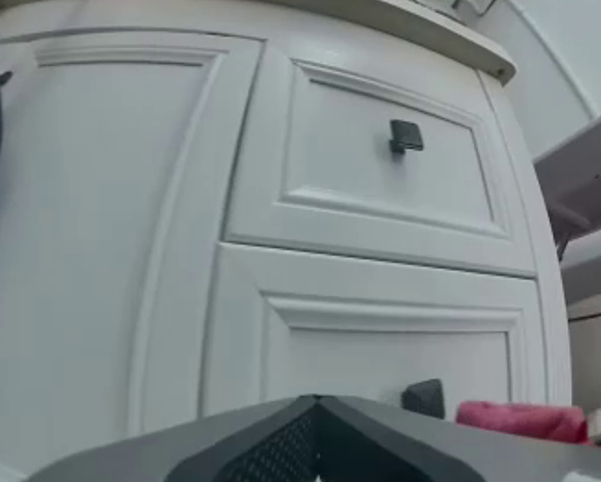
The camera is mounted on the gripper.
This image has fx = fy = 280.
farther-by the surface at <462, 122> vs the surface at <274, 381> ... 0.13 metres
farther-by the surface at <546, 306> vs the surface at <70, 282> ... 0.06 metres
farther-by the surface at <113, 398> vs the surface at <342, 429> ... 0.05 metres
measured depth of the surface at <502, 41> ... 1.31 metres
